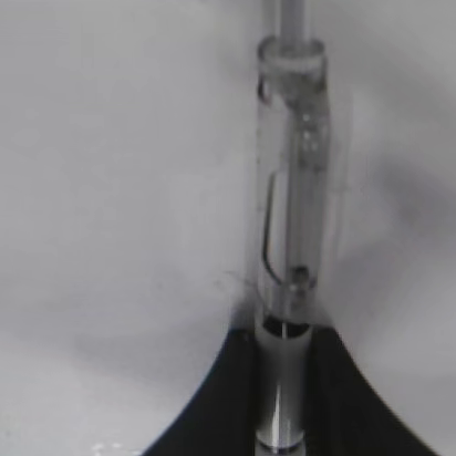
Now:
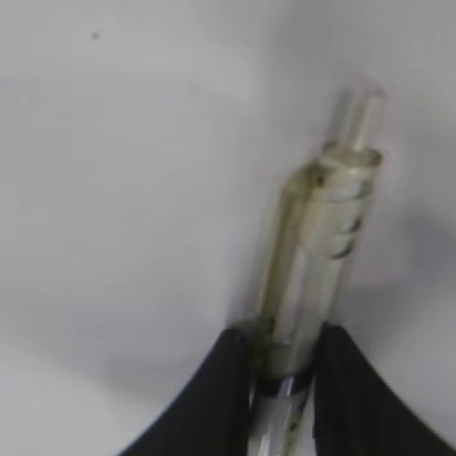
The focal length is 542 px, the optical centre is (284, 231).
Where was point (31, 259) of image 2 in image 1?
out of view
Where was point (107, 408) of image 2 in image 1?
out of view
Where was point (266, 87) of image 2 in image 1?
out of view
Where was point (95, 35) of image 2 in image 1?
out of view
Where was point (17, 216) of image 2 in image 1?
out of view
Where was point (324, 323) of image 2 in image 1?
moved
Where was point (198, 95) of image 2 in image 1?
out of view
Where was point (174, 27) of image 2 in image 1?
out of view
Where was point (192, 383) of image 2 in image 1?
on the gripper
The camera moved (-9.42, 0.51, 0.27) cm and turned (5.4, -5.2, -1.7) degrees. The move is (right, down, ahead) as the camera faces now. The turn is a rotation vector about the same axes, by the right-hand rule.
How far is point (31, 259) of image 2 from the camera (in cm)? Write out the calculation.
Match in image 1: out of view, so can't triangulate
Depth by eye ≈ 11.6 cm
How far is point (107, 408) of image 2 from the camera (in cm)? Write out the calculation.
Match in image 1: out of view, so can't triangulate
Depth by eye ≈ 12.9 cm
